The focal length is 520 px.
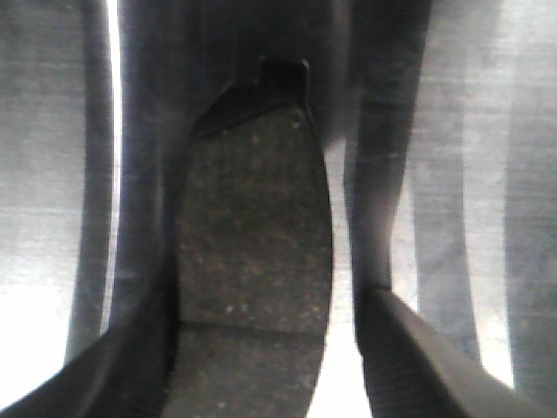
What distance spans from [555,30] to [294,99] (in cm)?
5.9

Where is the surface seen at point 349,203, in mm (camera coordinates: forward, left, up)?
(130, -18, 1)

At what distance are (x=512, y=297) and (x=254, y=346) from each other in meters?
0.072

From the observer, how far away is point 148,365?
0.322 ft

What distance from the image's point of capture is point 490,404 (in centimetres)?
7.4

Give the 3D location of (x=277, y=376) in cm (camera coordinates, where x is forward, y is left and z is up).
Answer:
(11.1, 0.0, -3.6)

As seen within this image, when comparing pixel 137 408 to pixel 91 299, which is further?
pixel 91 299

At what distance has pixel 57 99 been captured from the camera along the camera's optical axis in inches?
4.82

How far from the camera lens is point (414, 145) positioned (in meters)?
0.125

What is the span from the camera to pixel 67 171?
12.8cm

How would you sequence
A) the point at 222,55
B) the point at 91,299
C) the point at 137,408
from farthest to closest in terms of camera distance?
1. the point at 91,299
2. the point at 222,55
3. the point at 137,408

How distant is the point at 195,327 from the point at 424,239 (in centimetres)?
6.2

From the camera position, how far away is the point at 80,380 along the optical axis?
7.9 cm

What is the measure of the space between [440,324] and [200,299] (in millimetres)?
68

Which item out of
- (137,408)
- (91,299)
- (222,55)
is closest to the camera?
(137,408)

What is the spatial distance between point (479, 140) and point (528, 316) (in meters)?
0.050

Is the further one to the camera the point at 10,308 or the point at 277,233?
the point at 10,308

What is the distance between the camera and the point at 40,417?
69mm

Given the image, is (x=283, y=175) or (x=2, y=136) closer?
(x=283, y=175)

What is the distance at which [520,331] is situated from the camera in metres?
0.141

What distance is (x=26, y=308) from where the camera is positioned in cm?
14.0

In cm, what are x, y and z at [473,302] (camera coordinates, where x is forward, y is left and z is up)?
(13.8, -5.1, -2.5)
